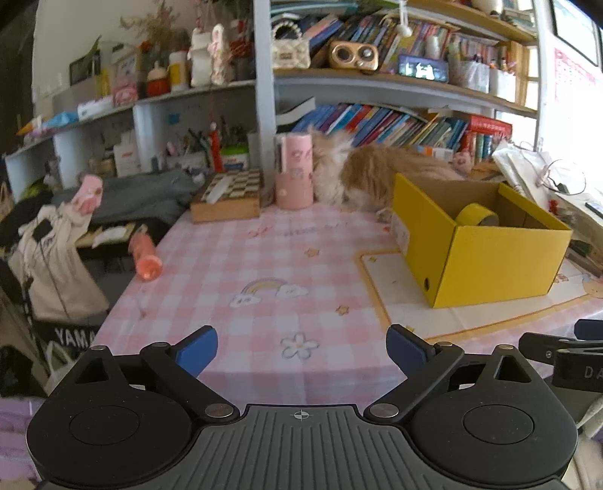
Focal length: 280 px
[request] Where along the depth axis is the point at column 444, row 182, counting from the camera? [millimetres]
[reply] 443 millimetres
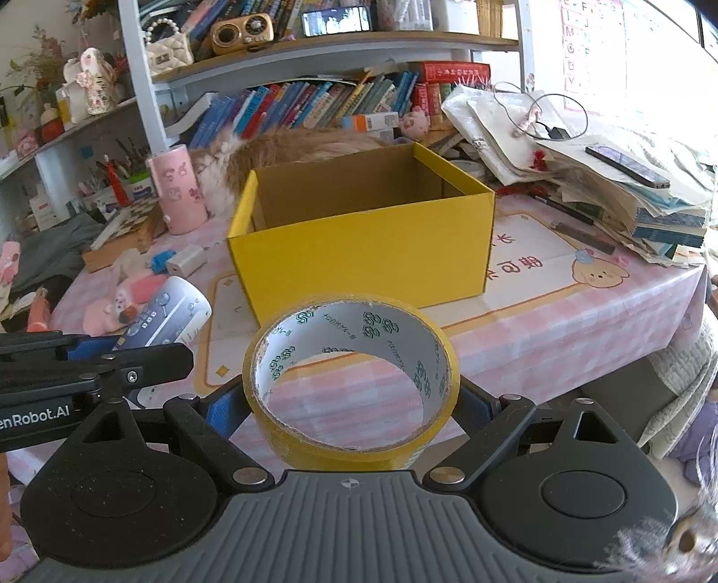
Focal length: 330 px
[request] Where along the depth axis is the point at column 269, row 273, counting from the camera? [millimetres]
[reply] 279 millimetres
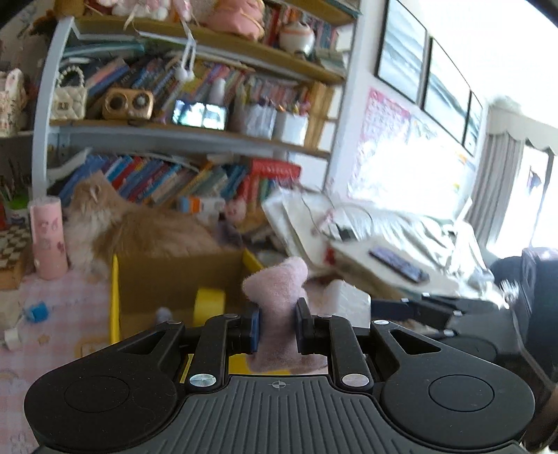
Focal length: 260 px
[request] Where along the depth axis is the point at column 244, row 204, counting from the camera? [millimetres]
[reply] 831 millimetres
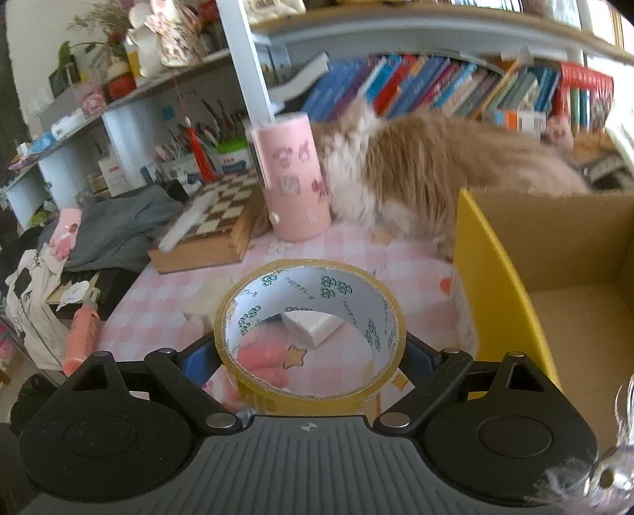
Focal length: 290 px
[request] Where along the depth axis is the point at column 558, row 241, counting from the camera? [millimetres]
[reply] 192 millimetres
